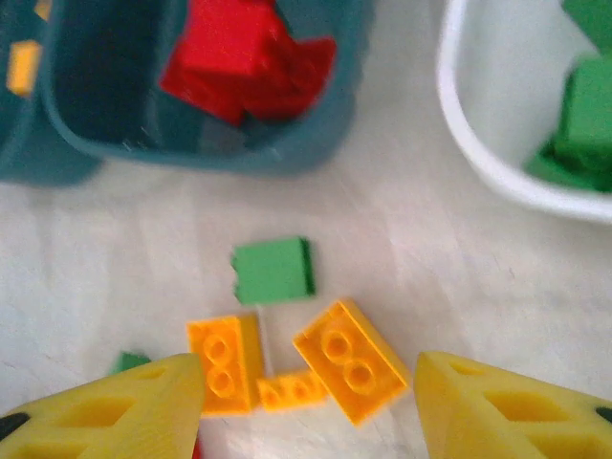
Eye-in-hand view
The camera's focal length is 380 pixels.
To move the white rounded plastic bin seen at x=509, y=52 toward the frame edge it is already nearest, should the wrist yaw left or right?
left
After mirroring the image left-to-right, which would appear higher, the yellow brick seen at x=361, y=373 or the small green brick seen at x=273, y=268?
the small green brick
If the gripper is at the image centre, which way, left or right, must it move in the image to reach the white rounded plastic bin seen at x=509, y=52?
right
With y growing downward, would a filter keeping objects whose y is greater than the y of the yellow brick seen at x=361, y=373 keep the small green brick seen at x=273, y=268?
no
